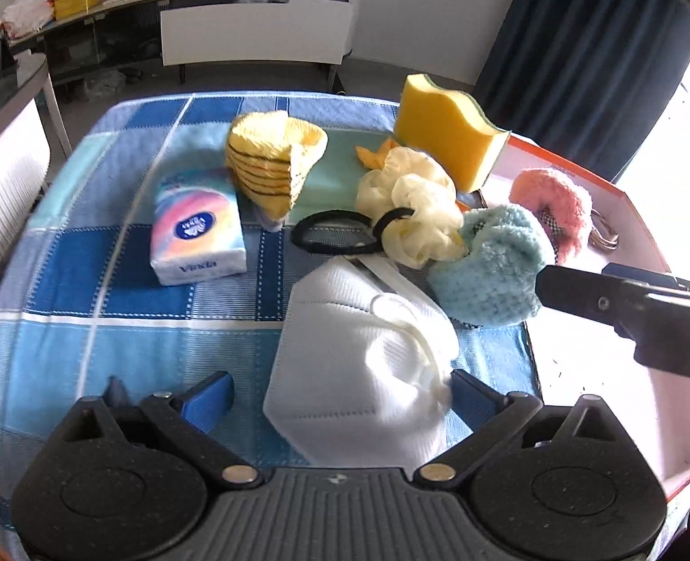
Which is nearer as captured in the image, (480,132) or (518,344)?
(518,344)

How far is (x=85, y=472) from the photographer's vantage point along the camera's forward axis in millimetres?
45

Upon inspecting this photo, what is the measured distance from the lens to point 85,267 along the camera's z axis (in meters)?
0.17

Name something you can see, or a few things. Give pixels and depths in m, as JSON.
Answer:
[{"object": "white face mask", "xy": [364, 364], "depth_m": 0.117}, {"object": "checked cloth", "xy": [116, 350], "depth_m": 0.146}]

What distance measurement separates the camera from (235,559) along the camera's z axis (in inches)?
1.39

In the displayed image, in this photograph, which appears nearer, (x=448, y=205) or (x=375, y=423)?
(x=375, y=423)

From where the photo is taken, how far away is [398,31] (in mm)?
1221

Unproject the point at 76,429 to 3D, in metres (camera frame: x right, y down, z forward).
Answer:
(-0.073, 0.039, 0.062)

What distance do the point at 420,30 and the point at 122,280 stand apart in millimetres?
1636

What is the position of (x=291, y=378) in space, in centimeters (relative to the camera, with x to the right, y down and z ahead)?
(-2.0, 3.8, 12.4)

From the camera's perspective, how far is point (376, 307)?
0.14 m

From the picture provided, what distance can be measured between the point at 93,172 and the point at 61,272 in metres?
0.11

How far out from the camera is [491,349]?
0.19 meters

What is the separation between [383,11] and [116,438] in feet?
5.40

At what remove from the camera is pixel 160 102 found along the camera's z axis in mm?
296

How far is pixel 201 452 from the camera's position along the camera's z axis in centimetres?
6.3

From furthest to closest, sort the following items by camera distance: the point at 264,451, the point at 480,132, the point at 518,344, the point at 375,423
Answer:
the point at 480,132, the point at 518,344, the point at 264,451, the point at 375,423

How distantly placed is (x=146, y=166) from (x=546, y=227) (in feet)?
1.04
